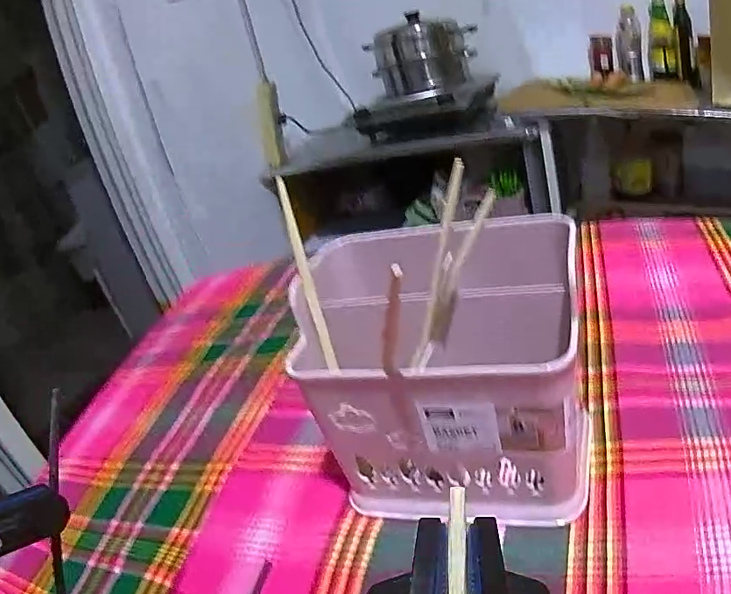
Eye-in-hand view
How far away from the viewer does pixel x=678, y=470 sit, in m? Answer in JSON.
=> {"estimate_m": 0.26}
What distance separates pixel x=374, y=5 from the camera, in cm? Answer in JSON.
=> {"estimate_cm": 155}
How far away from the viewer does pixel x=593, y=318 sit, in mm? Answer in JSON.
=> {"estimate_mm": 418}
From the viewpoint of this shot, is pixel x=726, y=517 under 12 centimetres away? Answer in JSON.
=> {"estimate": false}
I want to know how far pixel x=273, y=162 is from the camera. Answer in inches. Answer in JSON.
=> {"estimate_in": 57}
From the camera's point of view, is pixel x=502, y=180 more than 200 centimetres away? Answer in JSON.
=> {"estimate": false}
